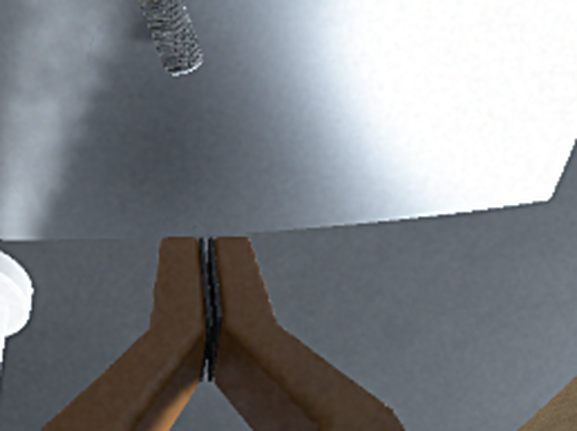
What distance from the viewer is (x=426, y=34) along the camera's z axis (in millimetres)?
301

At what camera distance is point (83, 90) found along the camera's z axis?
270mm

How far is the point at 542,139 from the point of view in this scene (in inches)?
15.26

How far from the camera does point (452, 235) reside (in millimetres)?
430

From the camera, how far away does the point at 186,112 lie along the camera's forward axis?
0.968ft

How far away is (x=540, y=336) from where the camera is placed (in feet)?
2.01

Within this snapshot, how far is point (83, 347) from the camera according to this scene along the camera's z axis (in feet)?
1.37

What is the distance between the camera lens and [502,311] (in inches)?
21.20
